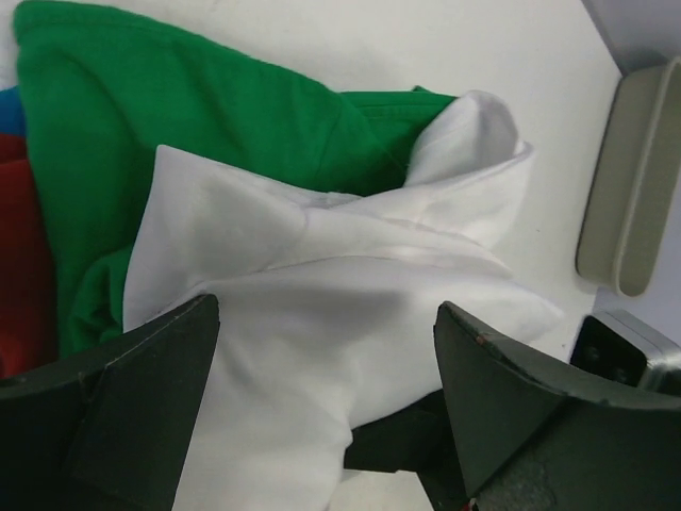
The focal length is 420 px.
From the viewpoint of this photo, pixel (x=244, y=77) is 157 mm away.
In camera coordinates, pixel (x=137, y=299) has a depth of 140 mm.
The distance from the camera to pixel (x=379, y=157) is 190 mm.
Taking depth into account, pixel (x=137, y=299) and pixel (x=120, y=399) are 61 mm apart.
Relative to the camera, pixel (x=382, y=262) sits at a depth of 162 mm.
